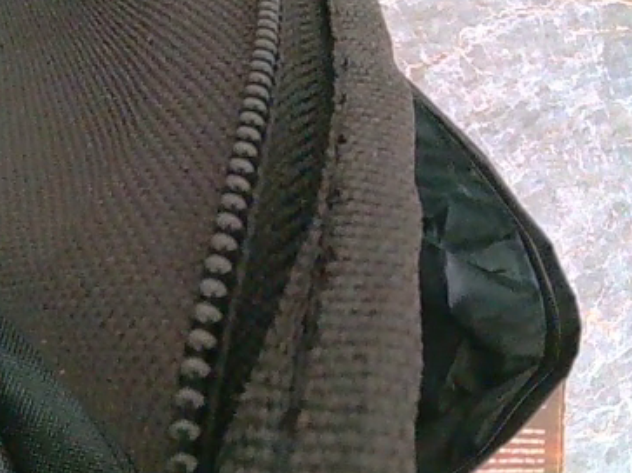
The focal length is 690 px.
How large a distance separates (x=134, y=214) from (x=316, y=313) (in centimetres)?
3.7

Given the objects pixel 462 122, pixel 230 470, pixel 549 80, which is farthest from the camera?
pixel 549 80

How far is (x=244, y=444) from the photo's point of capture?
0.065 metres

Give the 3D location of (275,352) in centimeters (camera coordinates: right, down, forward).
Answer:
(-0.4, 1.2, 7.1)

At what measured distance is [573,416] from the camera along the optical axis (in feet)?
1.629

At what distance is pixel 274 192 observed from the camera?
0.085m

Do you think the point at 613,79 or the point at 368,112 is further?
the point at 613,79

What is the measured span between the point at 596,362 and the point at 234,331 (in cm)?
49.7

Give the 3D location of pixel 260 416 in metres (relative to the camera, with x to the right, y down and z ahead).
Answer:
(-0.005, 0.018, 0.067)

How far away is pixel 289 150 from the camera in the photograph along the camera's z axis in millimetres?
88

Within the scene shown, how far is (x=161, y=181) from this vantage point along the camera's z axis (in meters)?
0.097

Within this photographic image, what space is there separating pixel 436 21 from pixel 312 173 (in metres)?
0.416

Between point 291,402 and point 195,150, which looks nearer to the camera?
point 291,402

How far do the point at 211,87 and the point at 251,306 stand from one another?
39mm

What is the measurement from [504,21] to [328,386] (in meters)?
0.490

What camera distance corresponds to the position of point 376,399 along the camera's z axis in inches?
2.60

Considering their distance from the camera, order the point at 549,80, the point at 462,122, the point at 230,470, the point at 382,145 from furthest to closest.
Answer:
the point at 549,80 → the point at 462,122 → the point at 382,145 → the point at 230,470

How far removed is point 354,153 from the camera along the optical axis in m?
0.084

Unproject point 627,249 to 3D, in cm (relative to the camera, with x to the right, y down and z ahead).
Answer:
(24.7, 1.0, 55.0)

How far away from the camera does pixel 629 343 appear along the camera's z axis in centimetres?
53.8

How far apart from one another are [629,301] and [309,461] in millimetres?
542

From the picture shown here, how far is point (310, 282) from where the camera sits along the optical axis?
7.5cm
